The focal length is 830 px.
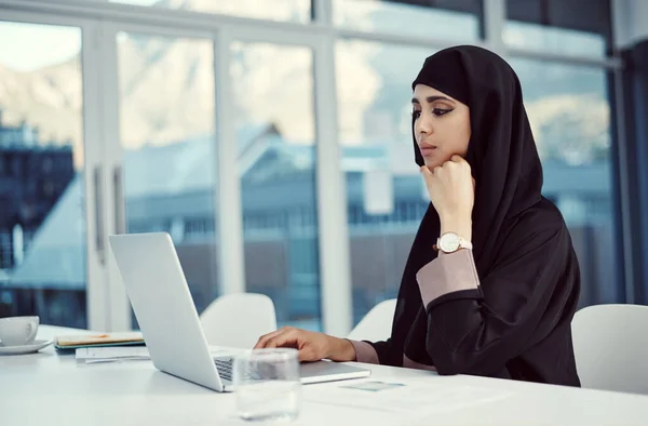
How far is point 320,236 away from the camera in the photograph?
473cm

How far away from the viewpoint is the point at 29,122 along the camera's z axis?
392 cm

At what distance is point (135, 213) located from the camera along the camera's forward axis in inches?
163

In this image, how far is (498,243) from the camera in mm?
1695

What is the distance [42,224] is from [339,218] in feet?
5.37

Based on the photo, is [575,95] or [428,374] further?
[575,95]

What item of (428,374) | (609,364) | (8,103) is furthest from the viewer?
(8,103)

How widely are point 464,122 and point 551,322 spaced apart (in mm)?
472

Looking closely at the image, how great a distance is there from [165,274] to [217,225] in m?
3.01

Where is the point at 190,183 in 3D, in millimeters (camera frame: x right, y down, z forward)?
(-695, -155, 4352)

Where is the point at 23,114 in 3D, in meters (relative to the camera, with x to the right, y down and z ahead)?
(-1.41, -0.46, 3.90)

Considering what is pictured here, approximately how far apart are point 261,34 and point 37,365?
2.99 meters

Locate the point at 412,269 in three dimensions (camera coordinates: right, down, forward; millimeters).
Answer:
(198, 128, 1881)

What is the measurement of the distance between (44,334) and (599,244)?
4.40m

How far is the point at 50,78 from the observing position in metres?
3.99

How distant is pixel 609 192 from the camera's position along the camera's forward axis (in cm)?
604

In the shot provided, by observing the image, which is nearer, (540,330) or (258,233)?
(540,330)

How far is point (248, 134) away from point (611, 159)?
295 centimetres

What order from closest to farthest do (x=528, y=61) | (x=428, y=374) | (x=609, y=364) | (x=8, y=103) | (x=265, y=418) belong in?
(x=265, y=418), (x=428, y=374), (x=609, y=364), (x=8, y=103), (x=528, y=61)

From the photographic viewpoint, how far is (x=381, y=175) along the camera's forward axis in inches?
194

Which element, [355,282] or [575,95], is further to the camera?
[575,95]

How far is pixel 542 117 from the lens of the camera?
567 centimetres

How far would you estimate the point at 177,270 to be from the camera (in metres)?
1.35
